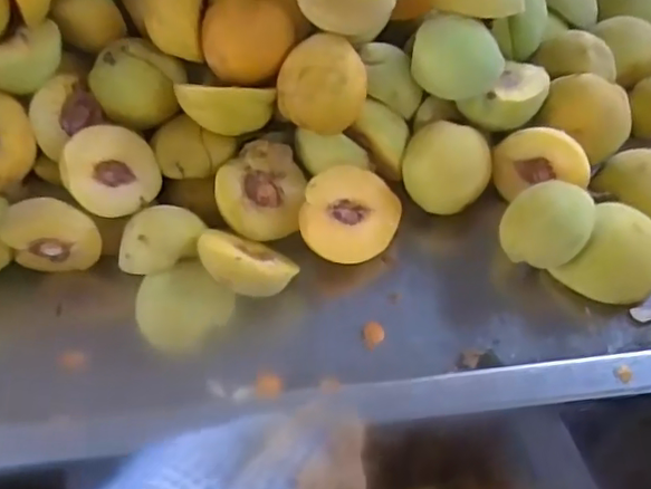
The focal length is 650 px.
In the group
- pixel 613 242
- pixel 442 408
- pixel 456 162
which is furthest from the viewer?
pixel 456 162

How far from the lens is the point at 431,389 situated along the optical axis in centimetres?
32.4

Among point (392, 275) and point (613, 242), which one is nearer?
point (613, 242)

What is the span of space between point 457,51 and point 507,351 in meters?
0.191

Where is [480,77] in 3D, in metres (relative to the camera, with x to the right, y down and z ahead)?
(0.100, -0.108, 0.421)

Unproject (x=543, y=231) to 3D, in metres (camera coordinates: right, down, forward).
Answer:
(0.128, -0.008, 0.383)

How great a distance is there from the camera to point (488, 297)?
1.323 ft

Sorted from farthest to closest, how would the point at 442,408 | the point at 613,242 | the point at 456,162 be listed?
the point at 456,162, the point at 613,242, the point at 442,408

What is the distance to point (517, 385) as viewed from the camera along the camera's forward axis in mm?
318

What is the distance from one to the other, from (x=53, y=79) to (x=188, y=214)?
126mm

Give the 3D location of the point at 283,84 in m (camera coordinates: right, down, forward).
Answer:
(-0.026, -0.100, 0.408)

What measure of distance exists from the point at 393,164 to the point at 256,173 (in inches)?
3.54

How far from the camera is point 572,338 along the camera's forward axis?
38.4 centimetres

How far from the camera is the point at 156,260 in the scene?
0.401m

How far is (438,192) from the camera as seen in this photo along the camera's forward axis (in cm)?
41.8

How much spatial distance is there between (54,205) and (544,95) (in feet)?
1.054

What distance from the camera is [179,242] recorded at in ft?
1.327

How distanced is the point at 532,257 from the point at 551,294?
0.104ft

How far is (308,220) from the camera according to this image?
40.8 cm

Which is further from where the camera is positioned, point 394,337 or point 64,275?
point 64,275

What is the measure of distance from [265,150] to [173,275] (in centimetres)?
10.1

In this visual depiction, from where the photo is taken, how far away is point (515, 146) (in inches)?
16.49
